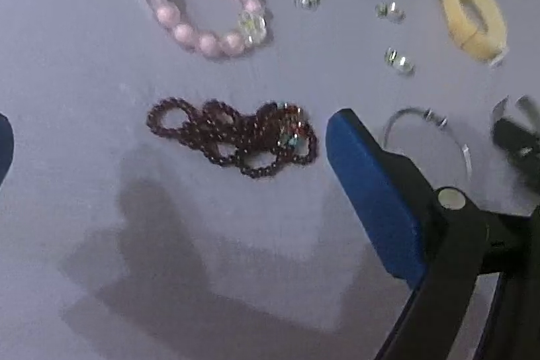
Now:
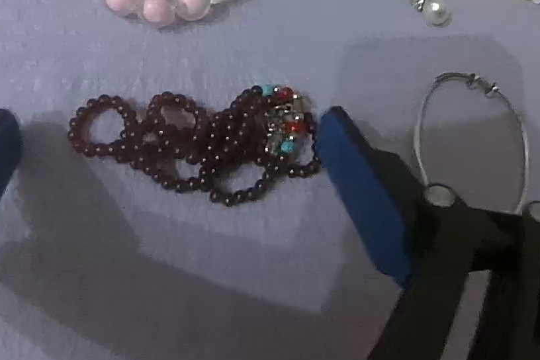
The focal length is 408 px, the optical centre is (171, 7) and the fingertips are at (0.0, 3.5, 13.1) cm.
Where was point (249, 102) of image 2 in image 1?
[269, 111]
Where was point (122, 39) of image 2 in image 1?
[182, 62]
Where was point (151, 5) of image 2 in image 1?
[205, 41]
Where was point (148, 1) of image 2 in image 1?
[203, 38]
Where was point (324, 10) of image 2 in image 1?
[321, 57]
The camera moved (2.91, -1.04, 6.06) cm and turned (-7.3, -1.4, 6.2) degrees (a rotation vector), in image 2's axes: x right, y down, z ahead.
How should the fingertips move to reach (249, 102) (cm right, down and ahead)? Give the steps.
In image 1: (269, 111)
Lens distortion: small
Without the rotation = (269, 111) rotated by (7.3, 1.4, -6.2) degrees = (285, 46)
Shift in y = 46 - 102 = -56 px
Pixels from centre = 46 - 7 = 39 px
Depth = (focal length * move down - pixels from centre * move ahead) / shift = (408 * (-1.04) - 39 * 6.06) / (-56) = (-424.32 - 236.34) / (-56) = -660.66 / (-56) = 11.8 cm
Right of the camera = (x - centre x) * depth / focal length = (249 - 171) * 11.8 / 408 = 2.3 cm
Down from the camera = (y - centre y) * depth / focal length = (102 - 7) * 11.8 / 408 = 2.7 cm
Offset = (right, down, depth) - fingertips = (2.3, 2.7, 11.8) - (0.0, 3.5, 13.1) = (2.3, -0.8, -1.3) cm
Between the fingers? maybe
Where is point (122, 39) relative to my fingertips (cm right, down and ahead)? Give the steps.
In image 1: (182, 62)
Lens distortion: small
Without the rotation = (182, 62) rotated by (7.3, 1.4, -6.2) degrees = (195, 8)
Shift in x = 195 - 122 = 73 px
Pixels from centre = 195 - 171 = 24 px
Depth = (focal length * move right - pixels from centre * move ahead) / shift = (408 * 2.91 - 24 * 6.06) / 73 = (1187.28 - 145.44) / 73 = 1041.84 / 73 = 14.3 cm
Right of the camera = (x - centre x) * depth / focal length = (122 - 171) * 14.3 / 408 = -1.7 cm
Down from the camera = (y - centre y) * depth / focal length = (39 - 7) * 14.3 / 408 = 1.1 cm
Offset = (right, down, depth) - fingertips = (-1.7, 1.1, 14.3) - (0.0, 3.5, 13.1) = (-1.7, -2.4, 1.2) cm
Between the fingers? no
